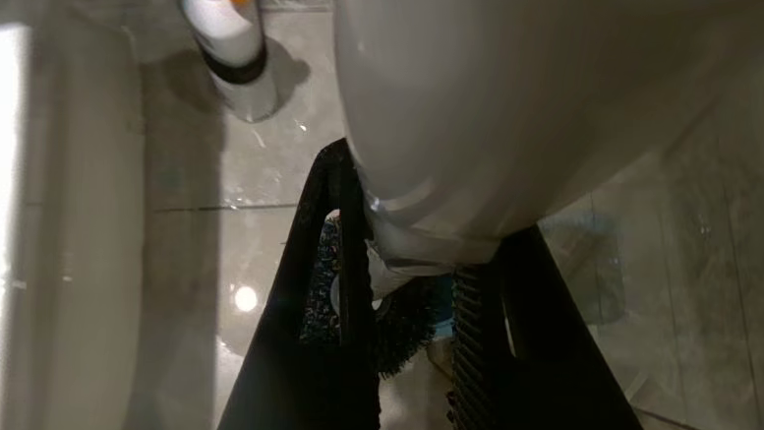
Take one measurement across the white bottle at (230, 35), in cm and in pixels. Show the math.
Physical size ≈ 5.6 cm
Edges: (198, 41), (262, 31)
Apparent size = sqrt((262 - 198)^2 + (41 - 31)^2) = 65 px
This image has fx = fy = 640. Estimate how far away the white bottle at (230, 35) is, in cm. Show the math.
Distance = focal length * physical size / apparent size = 640 * 5.6 / 65 = 55.1 cm
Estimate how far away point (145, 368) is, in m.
0.70
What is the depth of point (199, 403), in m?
0.69
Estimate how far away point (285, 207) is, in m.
0.73
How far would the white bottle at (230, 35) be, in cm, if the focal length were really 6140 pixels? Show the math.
Distance = focal length * physical size / apparent size = 6140 * 5.6 / 65 = 529.0 cm
